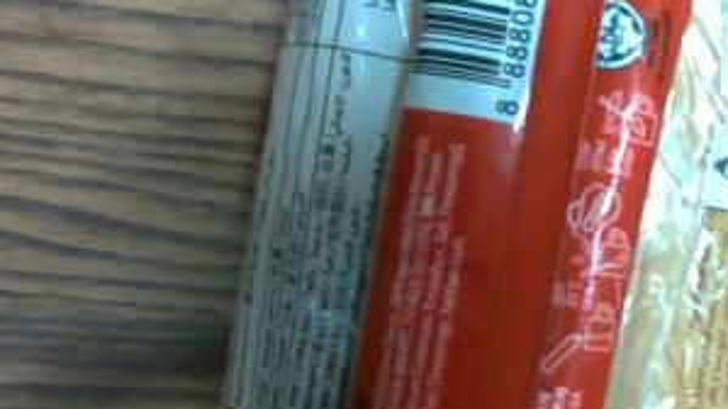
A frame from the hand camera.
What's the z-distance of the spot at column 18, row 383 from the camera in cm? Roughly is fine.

13 centimeters.

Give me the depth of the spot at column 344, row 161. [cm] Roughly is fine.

10 centimeters.

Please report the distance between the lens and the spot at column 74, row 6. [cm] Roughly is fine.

13 centimeters.

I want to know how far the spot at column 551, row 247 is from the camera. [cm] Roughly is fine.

9 centimeters.

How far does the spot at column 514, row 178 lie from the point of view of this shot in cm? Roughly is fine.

9 centimeters.

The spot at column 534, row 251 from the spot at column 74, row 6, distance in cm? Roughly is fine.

8 centimeters.

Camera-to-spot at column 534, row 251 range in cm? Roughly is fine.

9 centimeters.

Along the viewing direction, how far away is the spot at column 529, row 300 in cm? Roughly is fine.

9 centimeters.

